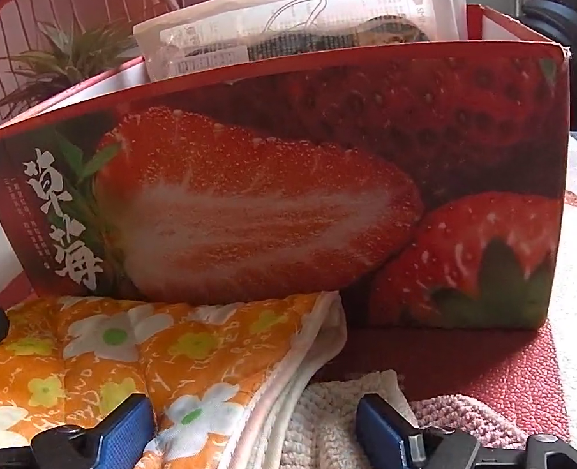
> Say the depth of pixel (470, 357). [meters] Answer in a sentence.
From the lens, pixel (470, 357) is about 0.201 m away.
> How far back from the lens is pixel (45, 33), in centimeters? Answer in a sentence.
Looking through the camera, pixel (45, 33) is about 71.1 cm away.
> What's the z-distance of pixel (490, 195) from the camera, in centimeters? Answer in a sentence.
Pixel (490, 195) lies at roughly 17.7 cm from the camera.
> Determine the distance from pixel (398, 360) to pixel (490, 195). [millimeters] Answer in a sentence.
Measured point to point, pixel (398, 360) and pixel (490, 195) are 85 mm apart.
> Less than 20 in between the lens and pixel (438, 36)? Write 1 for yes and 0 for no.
1
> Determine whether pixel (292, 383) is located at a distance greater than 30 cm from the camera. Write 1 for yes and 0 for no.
0
